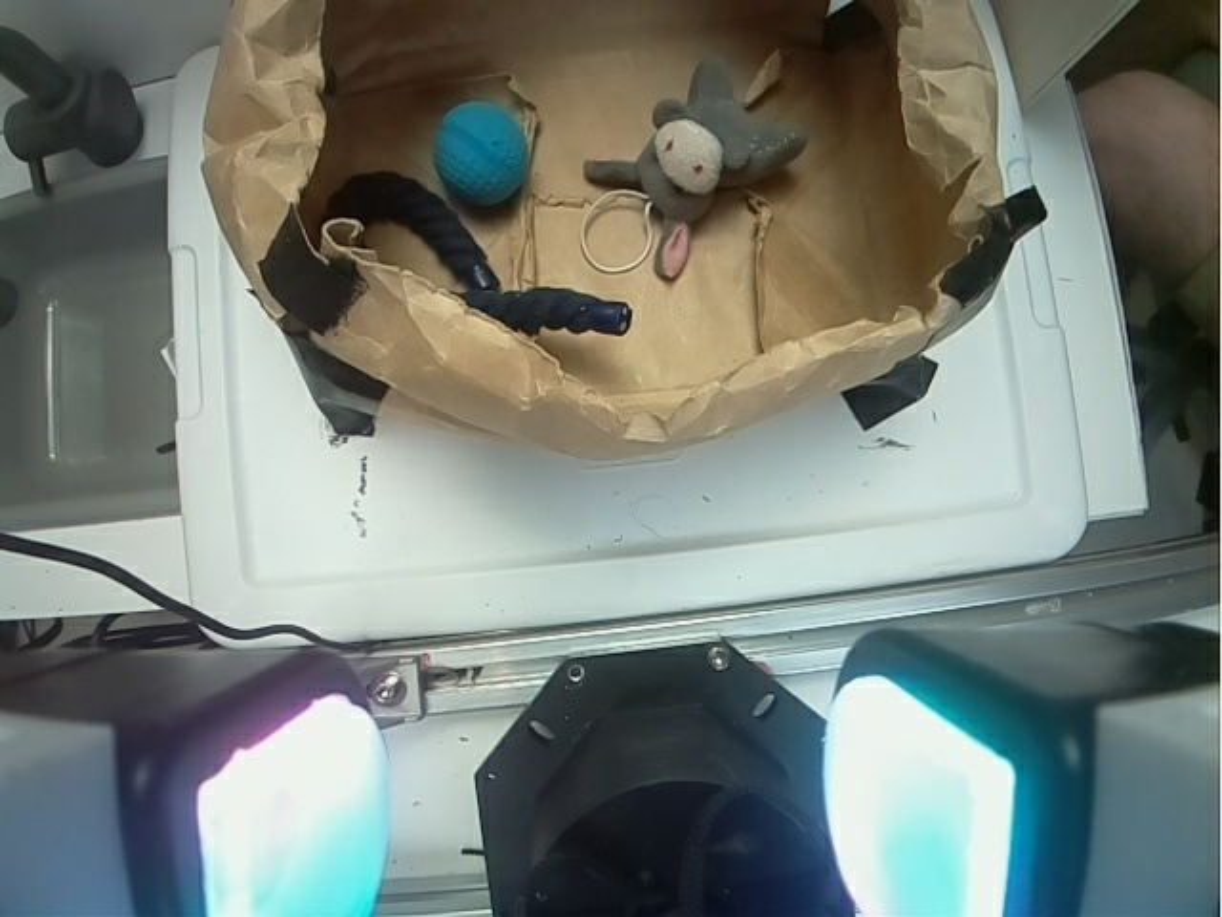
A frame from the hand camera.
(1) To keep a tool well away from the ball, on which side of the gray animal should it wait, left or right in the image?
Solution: right
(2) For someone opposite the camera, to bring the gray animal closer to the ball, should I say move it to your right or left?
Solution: right
